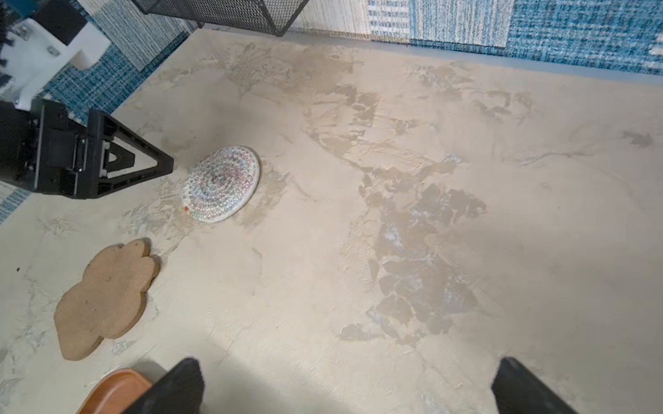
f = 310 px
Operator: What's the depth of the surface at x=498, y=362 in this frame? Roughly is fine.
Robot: approximately 22 cm
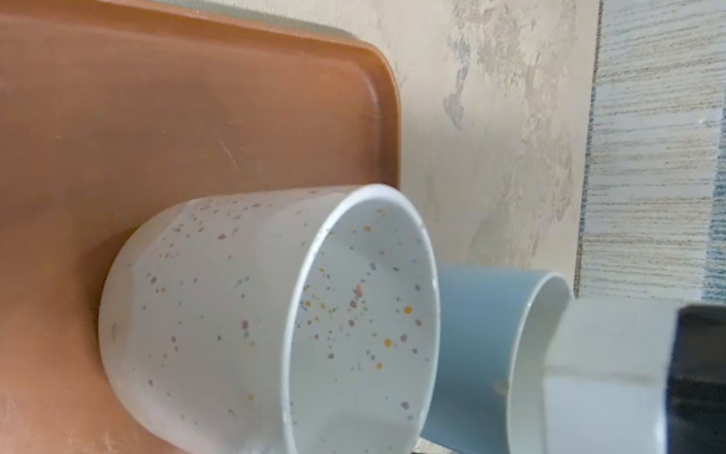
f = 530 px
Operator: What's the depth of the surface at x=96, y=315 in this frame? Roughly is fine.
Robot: approximately 18 cm
